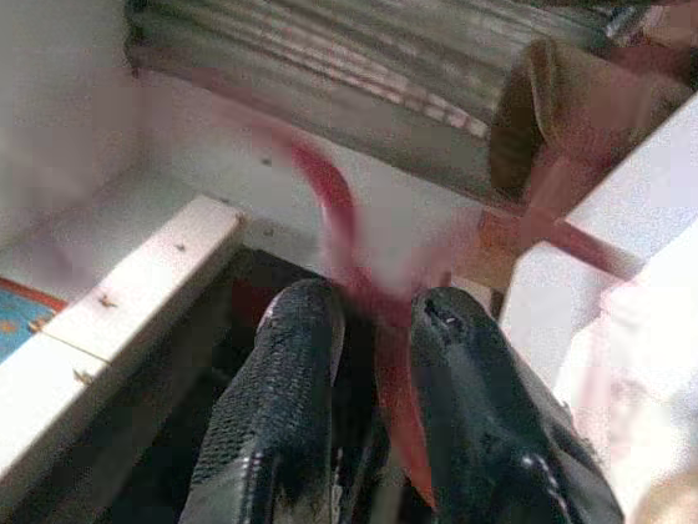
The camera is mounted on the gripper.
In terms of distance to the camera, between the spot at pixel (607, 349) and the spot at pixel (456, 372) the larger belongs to the spot at pixel (607, 349).
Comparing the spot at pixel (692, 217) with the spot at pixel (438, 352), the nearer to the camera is the spot at pixel (438, 352).
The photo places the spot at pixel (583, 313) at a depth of 446 millimetres.
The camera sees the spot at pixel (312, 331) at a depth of 76 millimetres.
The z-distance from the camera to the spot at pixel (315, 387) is 66 millimetres.
